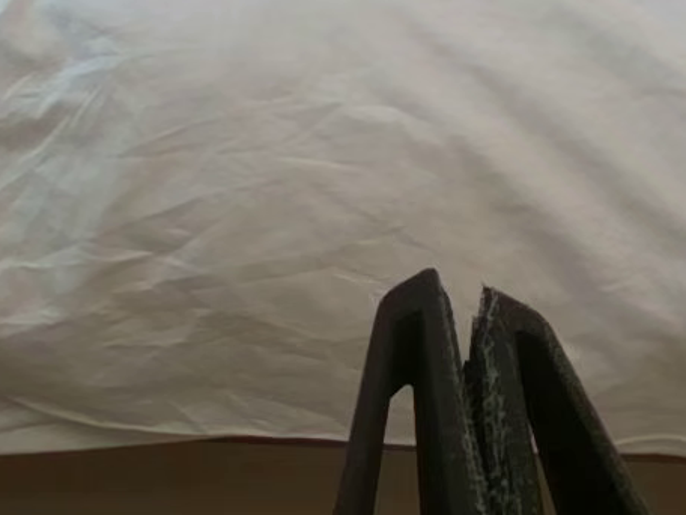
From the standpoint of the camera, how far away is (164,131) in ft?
1.661

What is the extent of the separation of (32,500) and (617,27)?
61.4 centimetres

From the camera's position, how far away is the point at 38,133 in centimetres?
51.9

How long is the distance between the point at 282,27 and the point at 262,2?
0.061ft

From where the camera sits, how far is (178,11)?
51.5cm

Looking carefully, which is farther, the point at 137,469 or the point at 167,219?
the point at 137,469

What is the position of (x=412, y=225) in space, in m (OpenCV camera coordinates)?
(0.036, -0.016, 0.503)

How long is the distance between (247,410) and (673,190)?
10.63 inches

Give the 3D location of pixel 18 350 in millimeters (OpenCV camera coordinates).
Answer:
(-177, 52, 540)

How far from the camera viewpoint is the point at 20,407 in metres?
0.624

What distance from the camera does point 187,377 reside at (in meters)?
0.559

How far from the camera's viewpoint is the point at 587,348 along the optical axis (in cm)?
51.6

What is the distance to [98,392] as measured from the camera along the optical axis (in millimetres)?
565

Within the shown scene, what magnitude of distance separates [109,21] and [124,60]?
0.074 ft

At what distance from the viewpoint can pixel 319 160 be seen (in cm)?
50.2

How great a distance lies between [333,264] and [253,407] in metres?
0.117

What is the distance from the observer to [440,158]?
499mm

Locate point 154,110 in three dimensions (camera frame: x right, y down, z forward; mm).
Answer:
(-94, -72, 507)

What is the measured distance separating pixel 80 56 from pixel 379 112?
0.506ft
